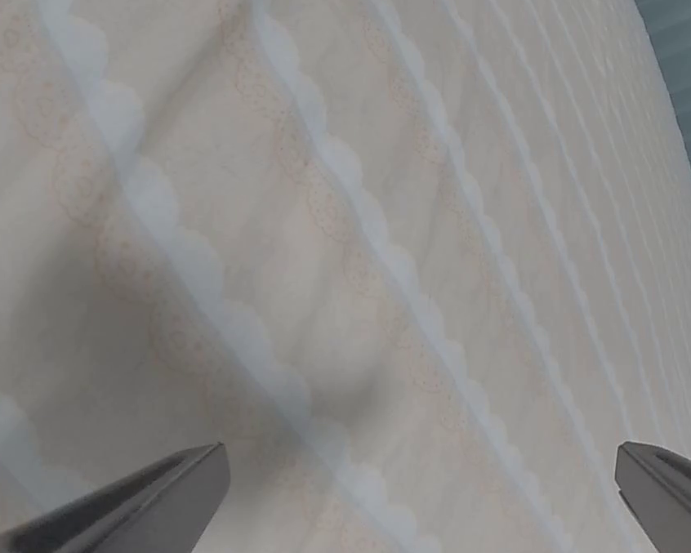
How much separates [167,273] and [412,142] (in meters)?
0.135

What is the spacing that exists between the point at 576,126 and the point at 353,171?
29.2 cm

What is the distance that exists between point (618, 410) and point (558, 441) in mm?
137

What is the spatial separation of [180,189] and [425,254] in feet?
0.388

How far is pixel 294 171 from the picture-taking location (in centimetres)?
16.7

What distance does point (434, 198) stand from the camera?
0.214 metres

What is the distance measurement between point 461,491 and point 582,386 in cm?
16.2

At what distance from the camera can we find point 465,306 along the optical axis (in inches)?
8.66

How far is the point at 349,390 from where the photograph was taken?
172 mm

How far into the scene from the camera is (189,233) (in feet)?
0.460

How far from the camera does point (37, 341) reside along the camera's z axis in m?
0.109

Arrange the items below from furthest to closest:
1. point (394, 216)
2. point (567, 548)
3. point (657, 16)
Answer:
1. point (657, 16)
2. point (567, 548)
3. point (394, 216)

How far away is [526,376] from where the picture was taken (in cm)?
25.1

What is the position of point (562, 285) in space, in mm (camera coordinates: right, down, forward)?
(163, 8, 294)

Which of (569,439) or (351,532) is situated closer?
(351,532)

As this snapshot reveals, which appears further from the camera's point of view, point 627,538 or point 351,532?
point 627,538

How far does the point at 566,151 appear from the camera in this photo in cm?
32.9

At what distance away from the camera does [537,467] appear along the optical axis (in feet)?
0.817

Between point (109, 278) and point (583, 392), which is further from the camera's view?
point (583, 392)

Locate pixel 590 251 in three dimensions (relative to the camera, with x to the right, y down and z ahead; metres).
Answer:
(0.217, -0.021, 0.336)

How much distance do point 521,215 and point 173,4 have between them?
0.232m

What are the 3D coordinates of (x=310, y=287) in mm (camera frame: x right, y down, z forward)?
(-14, 4, 167)

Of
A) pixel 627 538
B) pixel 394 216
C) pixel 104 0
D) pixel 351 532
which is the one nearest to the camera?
pixel 104 0
